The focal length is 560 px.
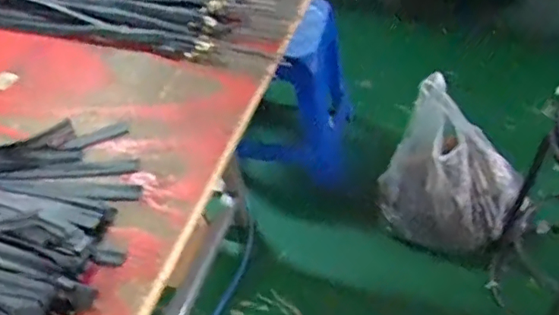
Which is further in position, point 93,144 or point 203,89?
point 203,89

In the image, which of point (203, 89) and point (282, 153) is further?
point (282, 153)

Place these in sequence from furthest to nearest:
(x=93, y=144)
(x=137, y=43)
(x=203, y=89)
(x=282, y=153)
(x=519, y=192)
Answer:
(x=282, y=153), (x=519, y=192), (x=137, y=43), (x=203, y=89), (x=93, y=144)

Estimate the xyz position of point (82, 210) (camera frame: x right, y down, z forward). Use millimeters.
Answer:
(-252, 67, 718)

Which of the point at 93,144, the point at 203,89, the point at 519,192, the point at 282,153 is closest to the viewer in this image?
the point at 93,144

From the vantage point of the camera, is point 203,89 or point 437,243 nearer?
point 203,89

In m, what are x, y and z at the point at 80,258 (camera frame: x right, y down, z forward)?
(-0.240, 0.122, 0.681)

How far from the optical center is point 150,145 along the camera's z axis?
825 millimetres

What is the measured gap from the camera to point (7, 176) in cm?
79.0

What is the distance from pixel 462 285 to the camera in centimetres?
155.9

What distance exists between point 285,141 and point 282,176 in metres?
0.134

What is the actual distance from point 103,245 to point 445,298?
1125 mm

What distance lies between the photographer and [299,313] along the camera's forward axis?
4.801ft

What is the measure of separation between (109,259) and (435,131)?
103.5 centimetres

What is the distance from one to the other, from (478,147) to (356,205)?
41.2cm

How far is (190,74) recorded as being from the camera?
930 millimetres

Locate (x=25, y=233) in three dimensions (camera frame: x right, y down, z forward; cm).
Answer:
(-30.9, 9.3, 68.4)

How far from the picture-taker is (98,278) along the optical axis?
678 mm

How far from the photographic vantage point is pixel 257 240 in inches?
63.98

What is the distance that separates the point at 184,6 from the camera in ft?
3.560

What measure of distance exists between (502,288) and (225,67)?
3.378 ft

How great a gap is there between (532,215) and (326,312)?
602mm

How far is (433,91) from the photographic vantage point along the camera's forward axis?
4.897 ft
